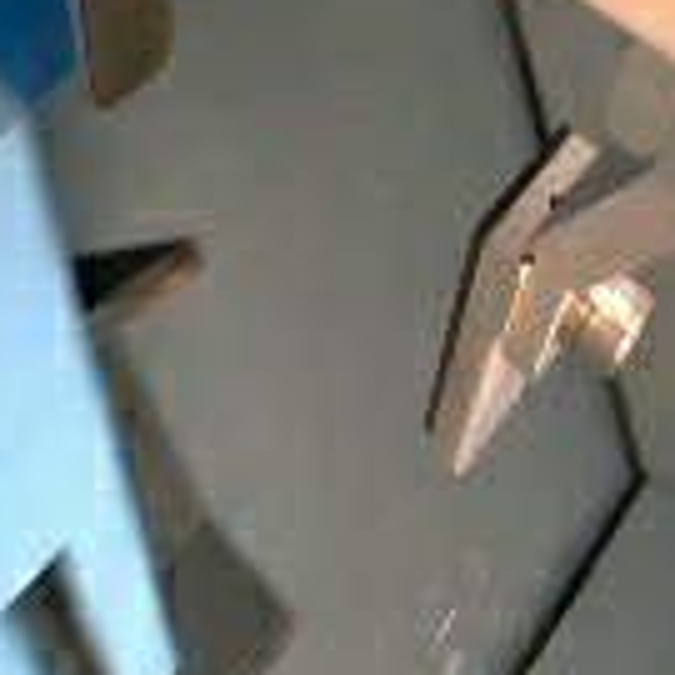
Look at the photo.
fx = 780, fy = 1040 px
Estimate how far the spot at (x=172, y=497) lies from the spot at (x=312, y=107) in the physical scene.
118 millimetres
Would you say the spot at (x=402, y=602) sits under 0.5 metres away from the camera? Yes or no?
Yes
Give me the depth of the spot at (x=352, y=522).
304 millimetres
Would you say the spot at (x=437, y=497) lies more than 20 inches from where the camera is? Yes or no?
No
